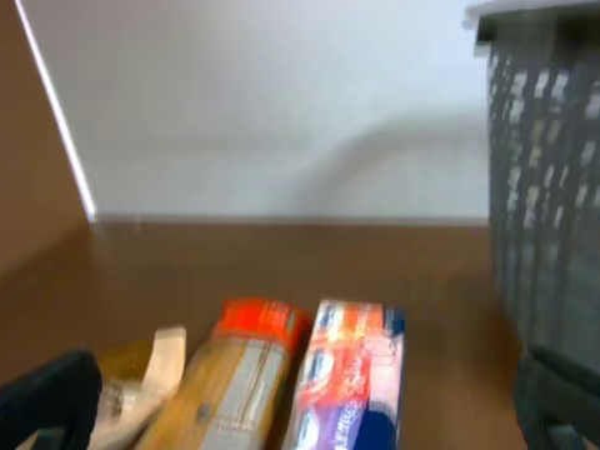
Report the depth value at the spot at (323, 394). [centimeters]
26 cm
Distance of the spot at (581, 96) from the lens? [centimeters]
19 cm
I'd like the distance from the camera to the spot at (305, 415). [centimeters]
25 cm
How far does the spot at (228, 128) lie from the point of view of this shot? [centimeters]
63 cm
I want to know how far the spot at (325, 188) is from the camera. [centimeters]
64 cm
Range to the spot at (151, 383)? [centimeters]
33 cm
